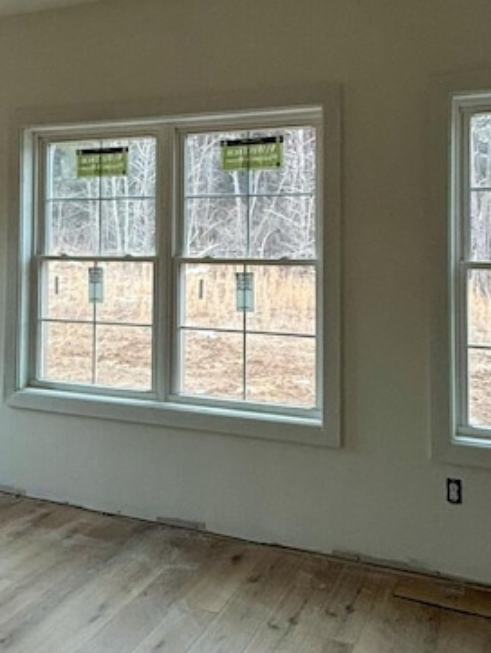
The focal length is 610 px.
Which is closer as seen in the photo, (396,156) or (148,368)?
(396,156)

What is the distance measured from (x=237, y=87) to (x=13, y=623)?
2494 mm

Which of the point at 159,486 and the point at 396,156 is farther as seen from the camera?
the point at 159,486

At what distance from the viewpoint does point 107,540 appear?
3.25 meters

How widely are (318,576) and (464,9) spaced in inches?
102

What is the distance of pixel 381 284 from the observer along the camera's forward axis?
2791 mm

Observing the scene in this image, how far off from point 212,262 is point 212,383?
2.08 ft

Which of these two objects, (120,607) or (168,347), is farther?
(168,347)

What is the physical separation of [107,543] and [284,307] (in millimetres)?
1433

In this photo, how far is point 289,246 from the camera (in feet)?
9.93

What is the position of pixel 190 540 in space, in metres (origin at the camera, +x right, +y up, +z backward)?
(-0.26, -1.01, -3.24)

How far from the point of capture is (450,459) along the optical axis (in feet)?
9.04

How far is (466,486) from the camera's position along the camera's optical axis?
2.76 meters

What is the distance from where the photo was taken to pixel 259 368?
3177 millimetres

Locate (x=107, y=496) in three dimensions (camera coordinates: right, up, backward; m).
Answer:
(-0.74, -0.88, -3.54)

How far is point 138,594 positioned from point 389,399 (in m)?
1.34

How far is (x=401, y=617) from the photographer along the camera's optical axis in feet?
8.50

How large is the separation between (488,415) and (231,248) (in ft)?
4.79

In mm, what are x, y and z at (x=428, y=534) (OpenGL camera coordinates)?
(823, -886, -2853)

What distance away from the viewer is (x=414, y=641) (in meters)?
2.45

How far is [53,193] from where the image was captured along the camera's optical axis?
11.9 ft
